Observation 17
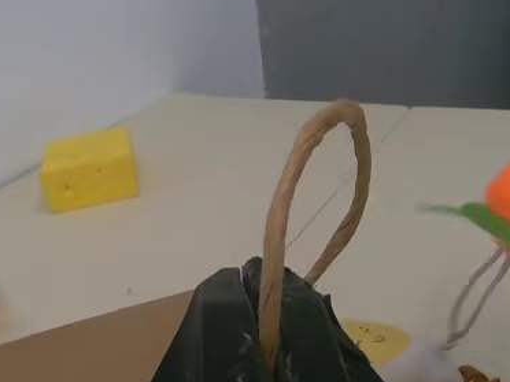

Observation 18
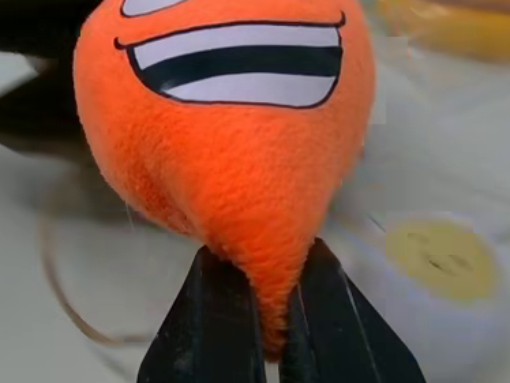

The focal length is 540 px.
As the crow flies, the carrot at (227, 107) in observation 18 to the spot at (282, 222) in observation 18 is 22 mm.
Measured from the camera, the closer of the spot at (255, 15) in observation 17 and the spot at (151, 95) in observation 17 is the spot at (151, 95) in observation 17.
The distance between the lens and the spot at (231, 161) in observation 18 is 82 mm.
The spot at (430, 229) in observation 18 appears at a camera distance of 232 mm.
